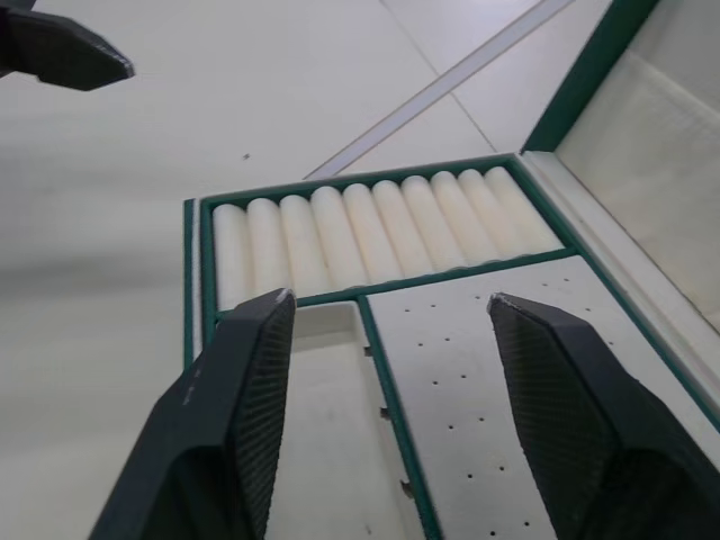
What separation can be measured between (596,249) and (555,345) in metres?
0.129

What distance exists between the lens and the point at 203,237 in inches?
7.15

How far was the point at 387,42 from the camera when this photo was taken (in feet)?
1.471

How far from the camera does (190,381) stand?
0.064 m

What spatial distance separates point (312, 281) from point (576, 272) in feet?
0.340

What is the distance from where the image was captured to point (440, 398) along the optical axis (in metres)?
0.138

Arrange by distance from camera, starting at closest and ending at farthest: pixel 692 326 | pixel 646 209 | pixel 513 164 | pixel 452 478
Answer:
1. pixel 452 478
2. pixel 692 326
3. pixel 646 209
4. pixel 513 164

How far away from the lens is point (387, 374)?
0.475ft

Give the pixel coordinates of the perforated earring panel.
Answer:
(484,384)

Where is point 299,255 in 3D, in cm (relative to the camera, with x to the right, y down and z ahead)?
(-2.4, -0.6, 18.0)

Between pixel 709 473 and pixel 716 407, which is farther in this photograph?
pixel 716 407

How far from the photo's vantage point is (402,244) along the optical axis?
7.24 inches

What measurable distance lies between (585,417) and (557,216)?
5.82 inches

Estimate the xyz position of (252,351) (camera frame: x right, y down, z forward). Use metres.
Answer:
(-0.017, 0.013, 0.069)

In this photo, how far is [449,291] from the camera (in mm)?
165

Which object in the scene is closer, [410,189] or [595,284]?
[595,284]

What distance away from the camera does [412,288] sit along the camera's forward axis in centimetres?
16.6

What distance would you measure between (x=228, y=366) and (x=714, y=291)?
0.580ft
